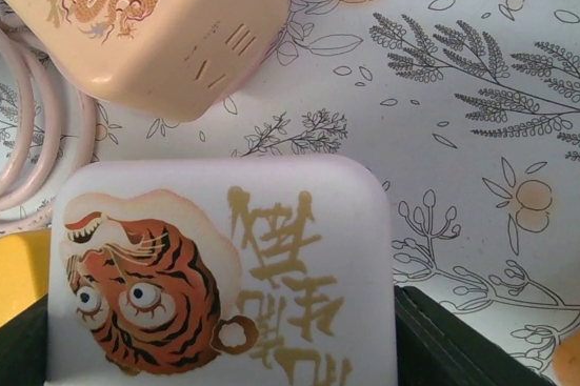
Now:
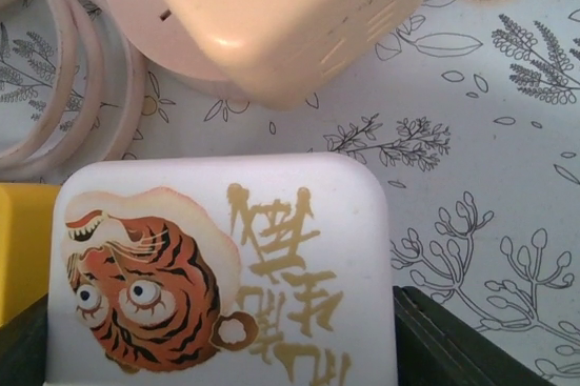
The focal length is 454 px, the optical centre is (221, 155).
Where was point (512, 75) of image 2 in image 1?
[389, 62]
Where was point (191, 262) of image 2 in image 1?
moved
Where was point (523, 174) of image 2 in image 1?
[409, 145]
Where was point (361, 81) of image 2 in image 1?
[269, 86]
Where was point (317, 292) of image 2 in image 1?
moved
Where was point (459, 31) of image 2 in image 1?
[342, 31]
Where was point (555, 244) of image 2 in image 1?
[442, 201]
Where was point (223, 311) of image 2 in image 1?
moved
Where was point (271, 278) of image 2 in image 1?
moved
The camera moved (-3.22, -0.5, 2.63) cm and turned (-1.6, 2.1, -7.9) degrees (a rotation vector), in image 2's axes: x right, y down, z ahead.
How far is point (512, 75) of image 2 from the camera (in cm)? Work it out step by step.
Match in image 1: (389, 62)
Lens distortion: small
With the camera's turn undone = (389, 62) rotated by (1.6, -2.1, 7.9) degrees = (383, 73)
Shift in x = 383 - 512 = -129 px
Pixels from centre = 383 - 221 = 162 px
Depth = (focal length * move right - pixels from centre * move ahead) / shift = (454 * (-3.22) - 162 * 2.63) / (-129) = (-1461.88 - 426.06) / (-129) = -1887.94 / (-129) = 14.6 cm
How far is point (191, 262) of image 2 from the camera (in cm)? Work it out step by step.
Match in image 1: it moved, so can't triangulate
Depth by eye: about 7.1 cm
